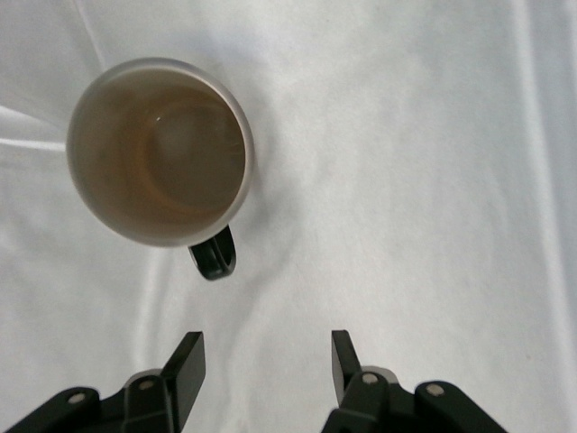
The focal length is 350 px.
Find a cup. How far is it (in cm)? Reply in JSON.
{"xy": [160, 148], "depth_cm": 25.0}
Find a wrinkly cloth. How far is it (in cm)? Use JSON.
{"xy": [406, 218], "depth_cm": 27.1}
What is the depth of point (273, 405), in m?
0.29
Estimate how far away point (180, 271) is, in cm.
26.9
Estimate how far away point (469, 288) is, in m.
0.28
